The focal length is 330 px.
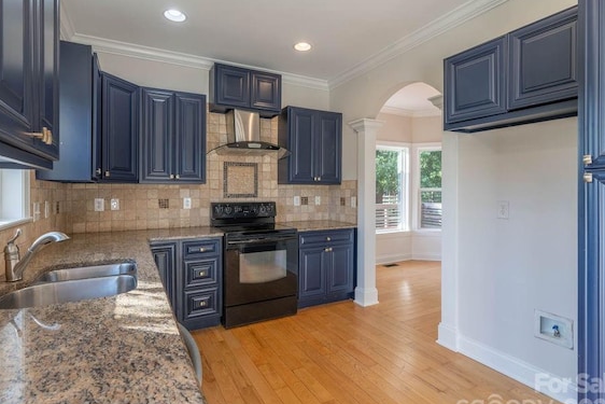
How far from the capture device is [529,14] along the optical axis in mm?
2197

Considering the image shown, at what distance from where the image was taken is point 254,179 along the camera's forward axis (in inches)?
155

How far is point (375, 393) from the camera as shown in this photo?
2.12 m

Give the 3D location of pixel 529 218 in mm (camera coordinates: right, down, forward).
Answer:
(1518, 109, 2238)

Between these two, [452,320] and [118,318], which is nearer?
[118,318]

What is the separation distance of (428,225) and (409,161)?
1227 mm

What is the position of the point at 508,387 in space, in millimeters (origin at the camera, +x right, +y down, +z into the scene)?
(1367, 1229, 2199)

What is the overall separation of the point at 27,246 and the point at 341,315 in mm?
2683

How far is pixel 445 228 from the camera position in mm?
2771

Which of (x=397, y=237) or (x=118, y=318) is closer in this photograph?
(x=118, y=318)

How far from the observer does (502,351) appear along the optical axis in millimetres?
2393

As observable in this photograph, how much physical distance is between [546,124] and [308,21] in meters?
1.93

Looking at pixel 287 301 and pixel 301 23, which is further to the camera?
pixel 287 301

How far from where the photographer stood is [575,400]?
1987 mm

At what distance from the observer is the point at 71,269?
1.81 m

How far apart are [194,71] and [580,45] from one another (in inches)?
129

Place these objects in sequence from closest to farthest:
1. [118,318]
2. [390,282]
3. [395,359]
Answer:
[118,318] < [395,359] < [390,282]

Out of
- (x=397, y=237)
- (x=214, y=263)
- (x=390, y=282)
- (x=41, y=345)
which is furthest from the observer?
(x=397, y=237)

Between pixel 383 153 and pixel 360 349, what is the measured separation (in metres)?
3.98

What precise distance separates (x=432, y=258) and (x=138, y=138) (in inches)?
200

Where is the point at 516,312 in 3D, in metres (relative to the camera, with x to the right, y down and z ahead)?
(1.49, 0.77, 2.32)

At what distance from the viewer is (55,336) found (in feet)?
3.15

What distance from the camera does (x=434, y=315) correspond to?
3456 millimetres
